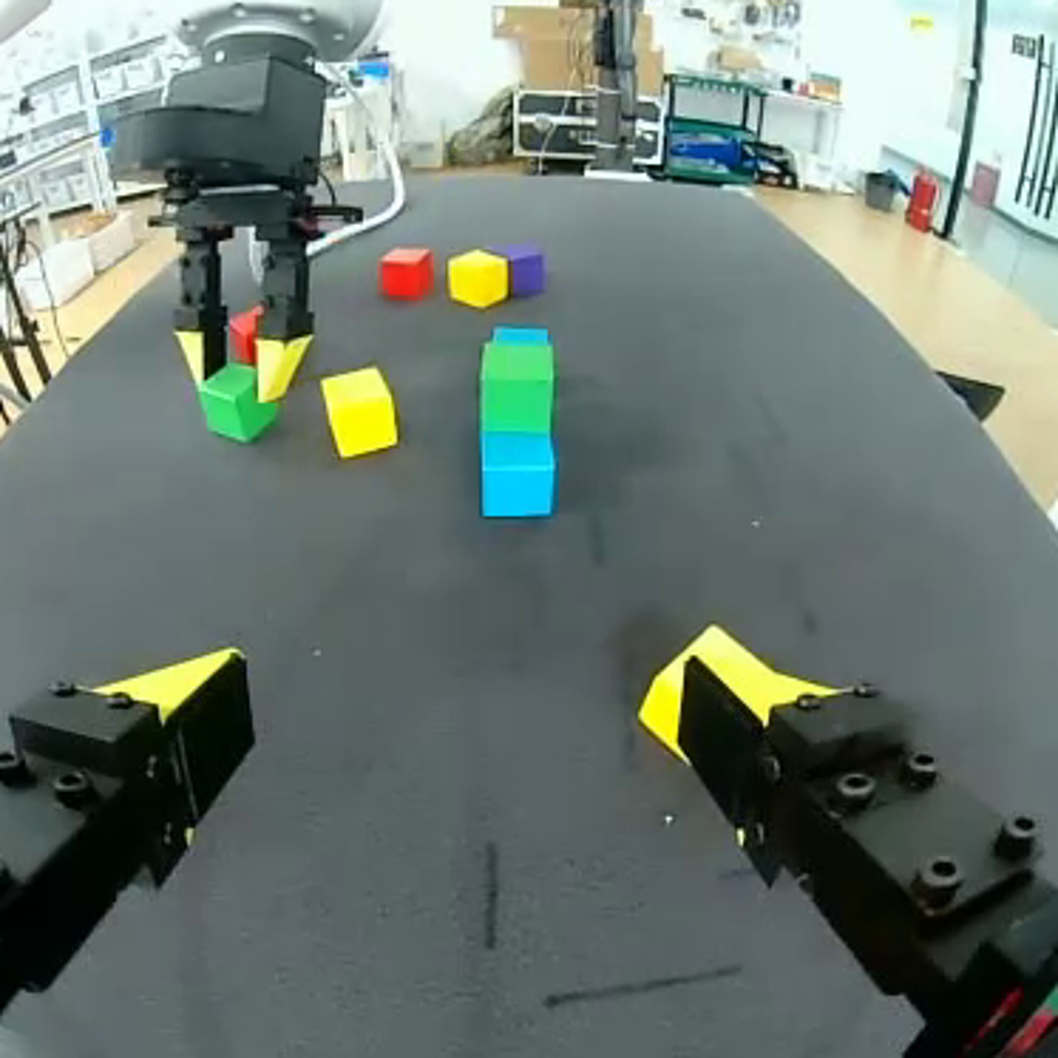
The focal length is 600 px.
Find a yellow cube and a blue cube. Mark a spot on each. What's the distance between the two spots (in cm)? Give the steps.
Yellow cube: at (358, 398), depth ~ 28.3 cm
Blue cube: at (514, 458), depth ~ 25.0 cm
Gap across the image ~ 7.8 cm
Depth gap = 28.3 - 25.0 = 3.3 cm
Distance = sqrt(gap across the image**2 + depth gap**2) = sqrt(7.8**2 + 3.3**2) = 8.5 cm
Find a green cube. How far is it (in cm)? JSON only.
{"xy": [236, 415], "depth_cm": 29.5}
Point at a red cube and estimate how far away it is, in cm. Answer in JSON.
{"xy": [407, 265], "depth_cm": 42.2}
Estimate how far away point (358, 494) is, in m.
0.276
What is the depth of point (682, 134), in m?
3.747
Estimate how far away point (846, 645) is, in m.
0.201
